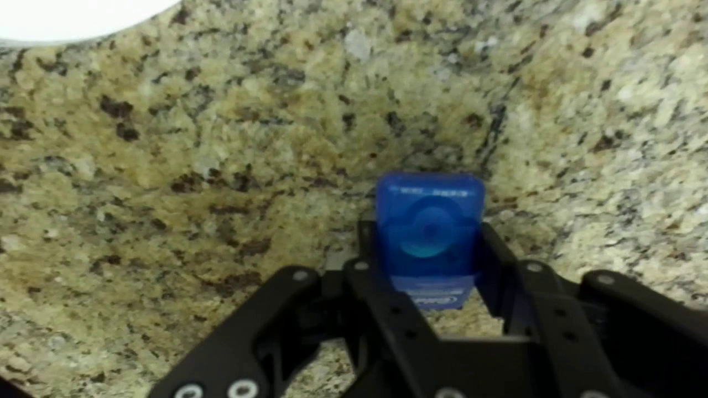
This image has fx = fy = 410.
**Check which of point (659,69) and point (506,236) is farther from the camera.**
point (506,236)

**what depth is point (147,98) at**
about 16.7 cm

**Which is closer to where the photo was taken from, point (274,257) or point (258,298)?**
point (258,298)

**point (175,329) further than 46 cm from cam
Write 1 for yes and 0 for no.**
0

